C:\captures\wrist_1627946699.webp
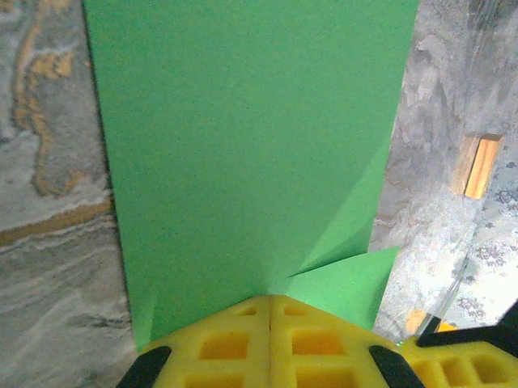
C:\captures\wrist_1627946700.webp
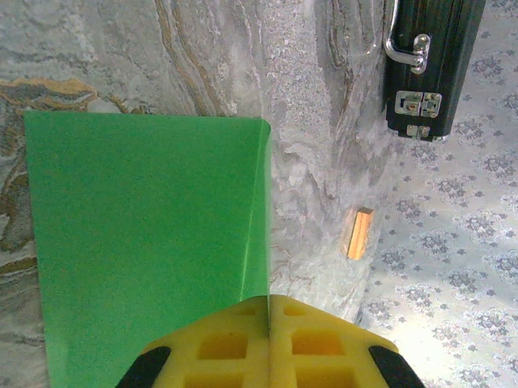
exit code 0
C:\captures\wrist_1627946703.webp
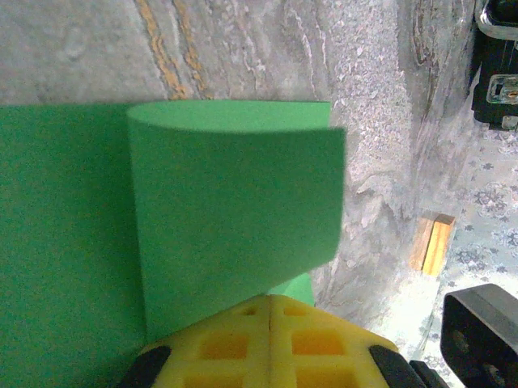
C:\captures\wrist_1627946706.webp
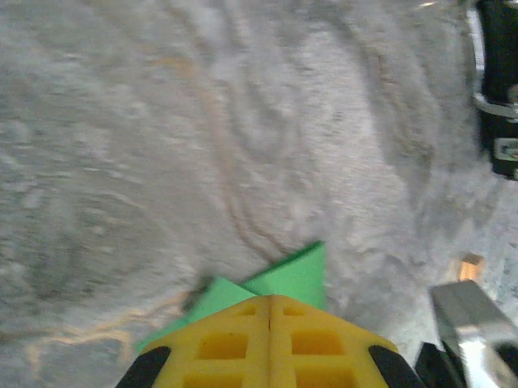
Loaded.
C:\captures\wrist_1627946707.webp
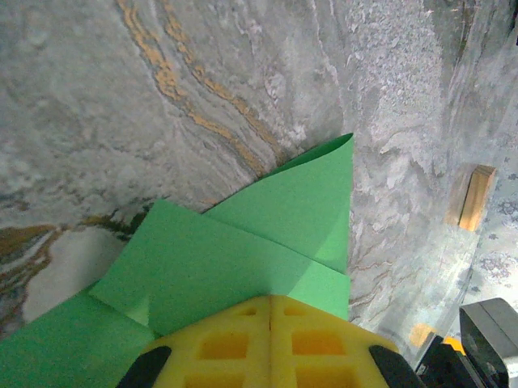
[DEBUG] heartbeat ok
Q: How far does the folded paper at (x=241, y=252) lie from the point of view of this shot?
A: Looks like 79 mm.
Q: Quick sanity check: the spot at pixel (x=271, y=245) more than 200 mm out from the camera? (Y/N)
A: N.
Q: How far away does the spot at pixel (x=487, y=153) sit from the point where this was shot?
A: 339 mm or so.
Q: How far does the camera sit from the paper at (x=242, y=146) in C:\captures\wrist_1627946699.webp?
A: 68 mm or so.
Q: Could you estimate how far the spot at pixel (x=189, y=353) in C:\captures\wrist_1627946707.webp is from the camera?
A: Close to 62 mm.
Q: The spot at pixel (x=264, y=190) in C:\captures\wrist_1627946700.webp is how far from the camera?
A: 166 mm or so.
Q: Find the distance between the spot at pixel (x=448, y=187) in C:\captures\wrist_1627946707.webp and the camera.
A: I'd estimate 241 mm.
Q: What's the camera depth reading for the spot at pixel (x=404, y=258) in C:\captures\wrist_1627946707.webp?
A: It's 202 mm away.
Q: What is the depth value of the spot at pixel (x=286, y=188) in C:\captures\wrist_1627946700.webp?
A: It's about 193 mm away.
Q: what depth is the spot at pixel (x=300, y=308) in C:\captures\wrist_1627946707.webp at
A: Looks like 80 mm.
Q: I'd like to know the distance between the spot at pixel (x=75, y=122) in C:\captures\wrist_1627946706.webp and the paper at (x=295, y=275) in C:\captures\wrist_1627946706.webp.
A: Straight line: 112 mm.
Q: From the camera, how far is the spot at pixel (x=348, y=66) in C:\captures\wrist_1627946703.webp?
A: About 102 mm from the camera.
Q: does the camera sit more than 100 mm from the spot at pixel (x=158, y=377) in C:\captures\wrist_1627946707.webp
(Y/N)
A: N.
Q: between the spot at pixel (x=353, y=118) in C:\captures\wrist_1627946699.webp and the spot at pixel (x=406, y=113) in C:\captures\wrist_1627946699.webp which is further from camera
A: The spot at pixel (x=406, y=113) in C:\captures\wrist_1627946699.webp sits farther back.
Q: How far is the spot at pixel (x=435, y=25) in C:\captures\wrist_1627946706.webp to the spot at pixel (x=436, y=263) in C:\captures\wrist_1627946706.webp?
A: Looks like 204 mm.
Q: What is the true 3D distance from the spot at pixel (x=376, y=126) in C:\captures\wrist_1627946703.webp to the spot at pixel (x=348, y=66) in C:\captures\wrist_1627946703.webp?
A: 40 mm
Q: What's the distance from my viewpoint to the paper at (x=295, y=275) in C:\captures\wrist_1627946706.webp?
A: 153 mm or so.
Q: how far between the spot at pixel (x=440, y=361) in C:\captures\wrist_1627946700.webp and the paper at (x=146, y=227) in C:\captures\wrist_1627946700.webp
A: About 724 mm apart.
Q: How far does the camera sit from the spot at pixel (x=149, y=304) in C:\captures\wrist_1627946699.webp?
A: About 62 mm.
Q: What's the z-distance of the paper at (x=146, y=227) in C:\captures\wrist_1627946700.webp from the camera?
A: About 101 mm.
